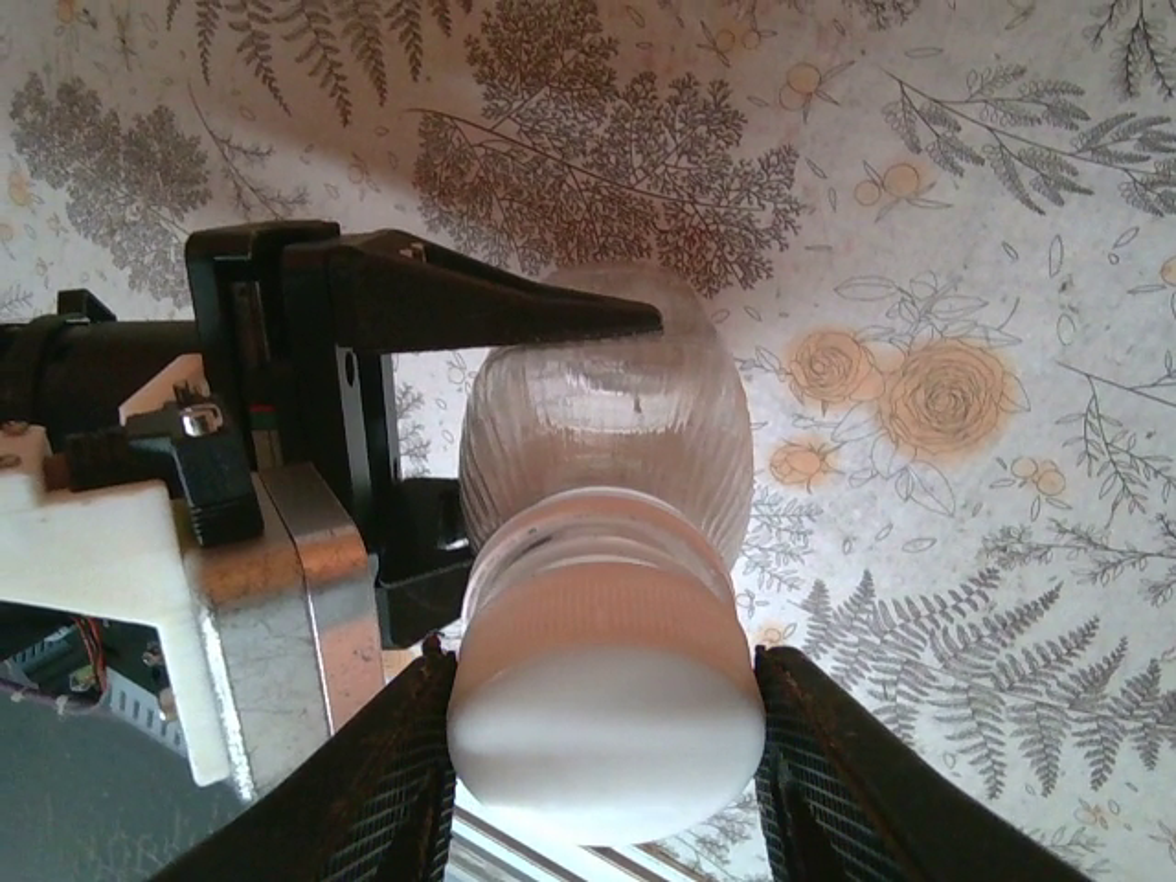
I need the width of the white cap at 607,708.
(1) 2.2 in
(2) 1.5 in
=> (2) 1.5 in
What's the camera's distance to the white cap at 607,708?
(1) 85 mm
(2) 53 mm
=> (1) 85 mm
